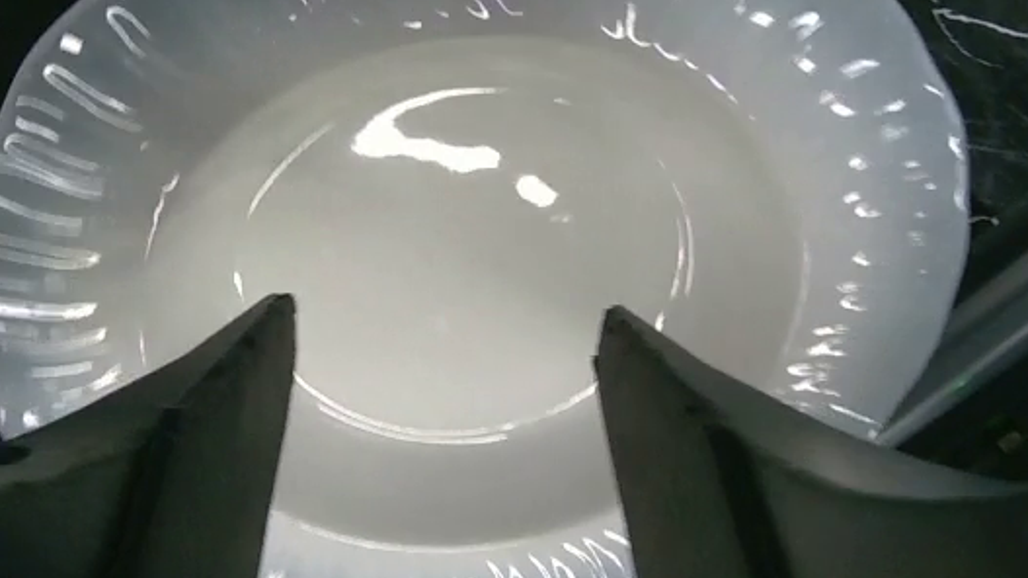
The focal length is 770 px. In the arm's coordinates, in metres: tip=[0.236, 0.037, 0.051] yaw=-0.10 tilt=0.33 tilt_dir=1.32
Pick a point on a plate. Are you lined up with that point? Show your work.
Plate: pixel (465, 174)
Going straight down, the gripper lands at: (436, 223)
Offset right in the picture ≈ 0.007 m
Offset up in the picture ≈ 0.013 m
Picture right, in the arm's axes = (cos(yaw), sin(yaw)) = (cos(-0.10), sin(-0.10)) = (0.995, -0.100)
Picture up, in the arm's axes = (-sin(yaw), cos(yaw)) = (0.100, 0.995)
Move = offset right × picture right + offset up × picture up = 0.007 × (0.995, -0.100) + 0.013 × (0.100, 0.995) = (0.008, 0.012) m
Target = tip + move = (0.236, 0.037) + (0.008, 0.012) = (0.244, 0.049) m
Length of the move = √(0.008² + 0.012²) = 0.014 m
Lined up (within 0.02 m)? 0.014 < 0.02, so yes
